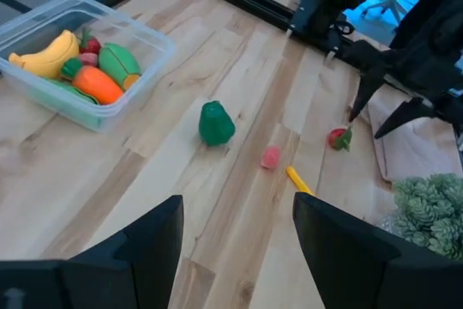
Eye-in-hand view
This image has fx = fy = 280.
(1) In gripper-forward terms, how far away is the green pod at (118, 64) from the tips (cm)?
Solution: 28.5 centimetres
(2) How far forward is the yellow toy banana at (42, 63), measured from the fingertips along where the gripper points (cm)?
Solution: 26.1 centimetres
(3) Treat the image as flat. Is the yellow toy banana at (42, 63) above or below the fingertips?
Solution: above
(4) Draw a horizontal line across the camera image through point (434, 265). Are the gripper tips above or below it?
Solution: above
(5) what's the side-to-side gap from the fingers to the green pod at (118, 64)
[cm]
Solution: 13.3 centimetres left
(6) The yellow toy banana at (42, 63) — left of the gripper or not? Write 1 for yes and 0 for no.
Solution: 1
